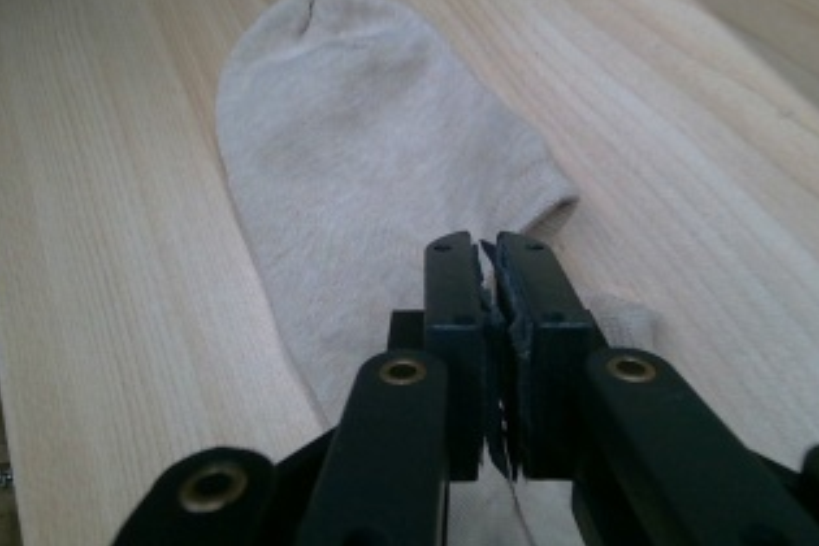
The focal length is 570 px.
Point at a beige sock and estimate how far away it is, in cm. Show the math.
Location: (380, 157)
Edges: (256, 253), (466, 71)
Size in pixels = sqrt((466 - 256)**2 + (253 - 71)**2) = 278 px
Physical size ~ 8.4 cm
Depth = focal length * physical size / size in pixels = 570 * 8.4 / 278 = 17.2 cm
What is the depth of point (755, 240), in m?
0.144
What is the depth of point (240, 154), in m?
0.180
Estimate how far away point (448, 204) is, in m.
0.160
